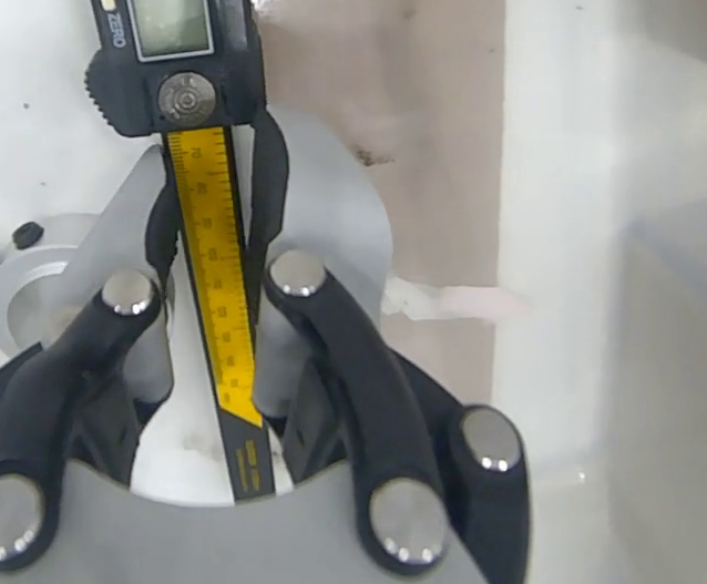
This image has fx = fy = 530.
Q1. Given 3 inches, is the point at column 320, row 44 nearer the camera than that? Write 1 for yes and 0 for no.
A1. 0

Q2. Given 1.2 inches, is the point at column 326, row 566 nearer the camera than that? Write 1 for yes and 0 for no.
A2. 0

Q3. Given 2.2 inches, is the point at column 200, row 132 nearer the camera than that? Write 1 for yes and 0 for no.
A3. 0

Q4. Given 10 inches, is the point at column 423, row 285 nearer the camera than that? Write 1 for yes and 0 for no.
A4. 1

